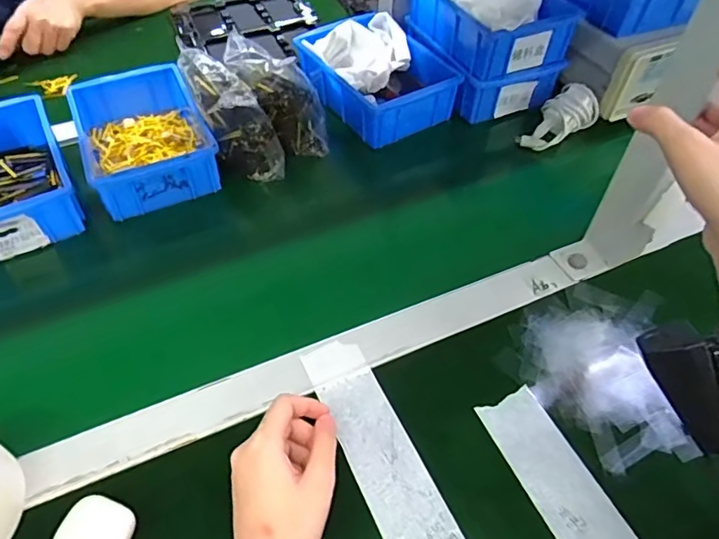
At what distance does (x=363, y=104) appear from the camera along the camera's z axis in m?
0.644

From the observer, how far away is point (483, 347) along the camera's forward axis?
0.486m

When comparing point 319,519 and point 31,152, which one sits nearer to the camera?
point 319,519

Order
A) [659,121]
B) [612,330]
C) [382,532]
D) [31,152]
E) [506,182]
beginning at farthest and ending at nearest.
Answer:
[506,182] → [31,152] → [612,330] → [382,532] → [659,121]

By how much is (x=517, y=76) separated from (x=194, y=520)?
616 mm

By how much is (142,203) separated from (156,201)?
0.051 feet

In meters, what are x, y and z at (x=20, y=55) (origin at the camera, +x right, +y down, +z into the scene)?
(-0.515, -0.325, 0.791)

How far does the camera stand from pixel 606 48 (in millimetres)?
675

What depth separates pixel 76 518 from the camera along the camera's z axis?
359 mm

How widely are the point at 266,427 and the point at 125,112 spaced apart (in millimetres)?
507

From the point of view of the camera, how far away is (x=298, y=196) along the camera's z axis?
0.732 metres

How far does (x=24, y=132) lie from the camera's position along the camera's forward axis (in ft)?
2.083

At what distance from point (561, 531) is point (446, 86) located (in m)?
0.503

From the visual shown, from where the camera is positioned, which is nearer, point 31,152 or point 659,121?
point 659,121

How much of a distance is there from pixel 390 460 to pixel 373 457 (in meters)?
0.013

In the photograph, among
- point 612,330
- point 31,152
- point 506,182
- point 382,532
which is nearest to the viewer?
point 382,532

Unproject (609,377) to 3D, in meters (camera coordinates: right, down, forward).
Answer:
(0.217, 0.094, 0.477)

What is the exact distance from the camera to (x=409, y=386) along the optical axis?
447 mm

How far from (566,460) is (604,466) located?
0.029 meters

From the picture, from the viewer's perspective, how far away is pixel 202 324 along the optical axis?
0.846 metres

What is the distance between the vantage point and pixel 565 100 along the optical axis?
69.4 centimetres

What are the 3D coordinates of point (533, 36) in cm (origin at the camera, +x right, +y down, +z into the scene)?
(20.8, -27.9, 65.2)

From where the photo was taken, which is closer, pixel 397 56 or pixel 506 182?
pixel 397 56
